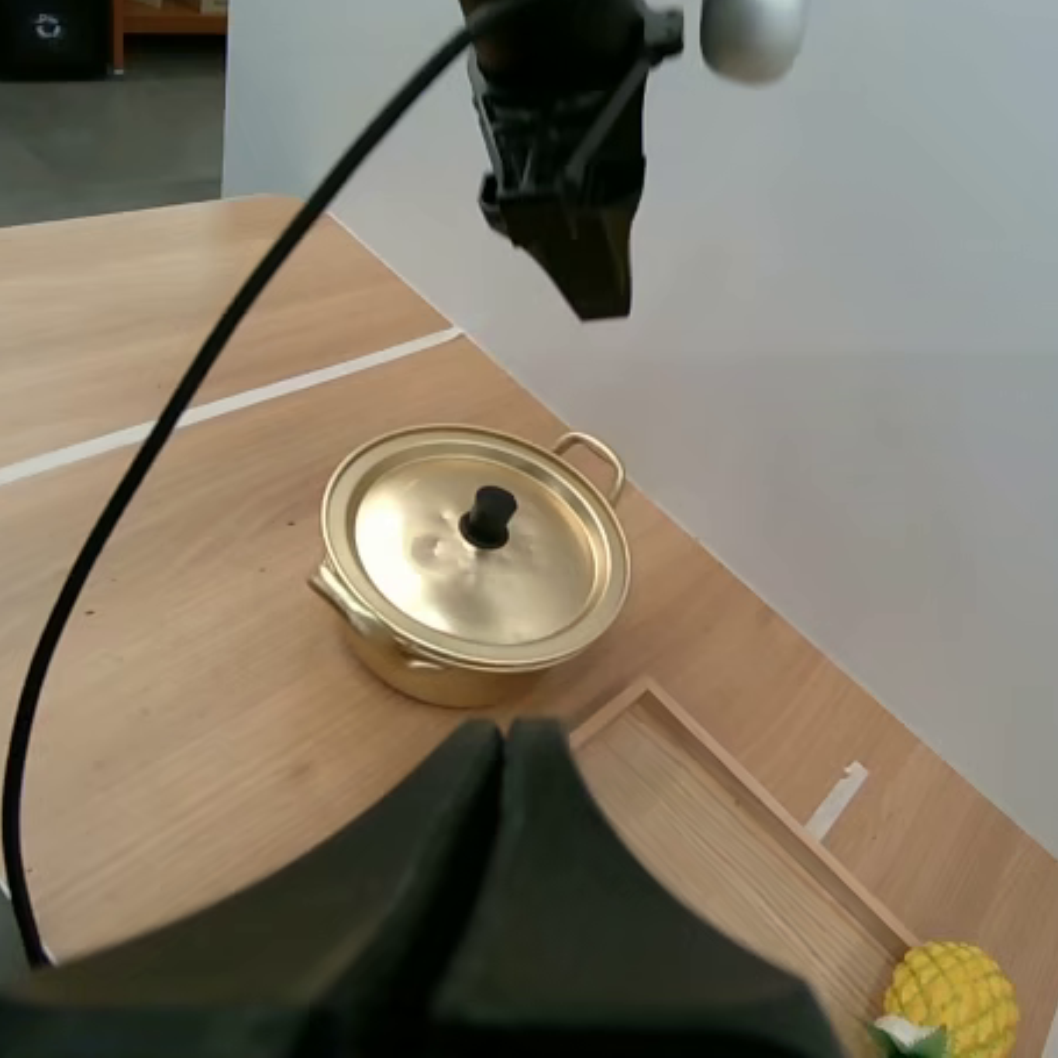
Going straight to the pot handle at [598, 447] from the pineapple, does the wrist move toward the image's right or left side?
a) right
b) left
b
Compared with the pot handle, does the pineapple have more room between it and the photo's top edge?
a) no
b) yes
b
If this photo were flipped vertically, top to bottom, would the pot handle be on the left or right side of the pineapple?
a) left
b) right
a
